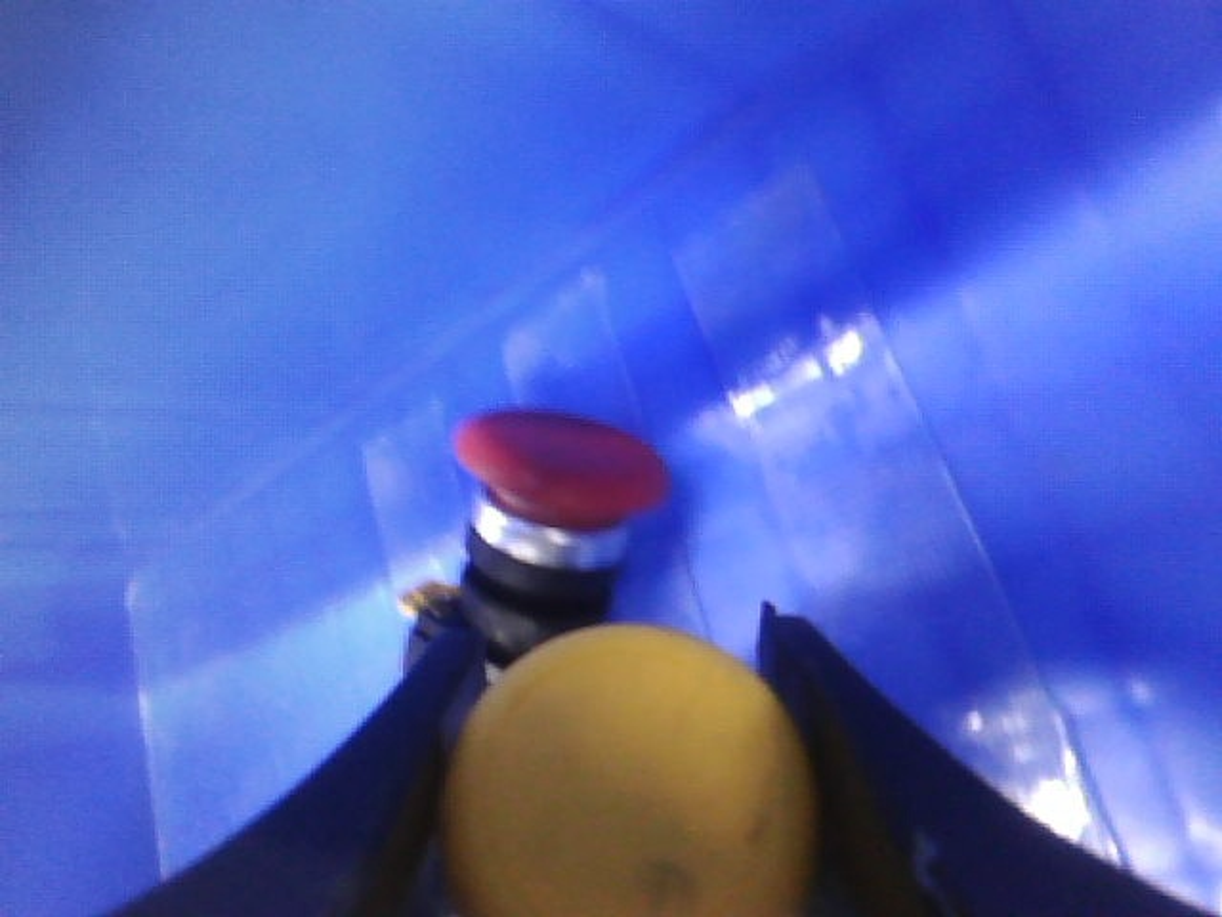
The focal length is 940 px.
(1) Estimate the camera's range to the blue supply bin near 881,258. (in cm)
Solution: Estimated at 15.8 centimeters.
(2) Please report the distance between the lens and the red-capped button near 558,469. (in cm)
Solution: It's roughly 16.0 centimeters from the lens.
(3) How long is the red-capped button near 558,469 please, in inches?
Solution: I'd put the red-capped button near 558,469 at 1.5 inches.
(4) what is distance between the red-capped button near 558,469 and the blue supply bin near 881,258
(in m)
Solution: Straight line: 0.065 meters.
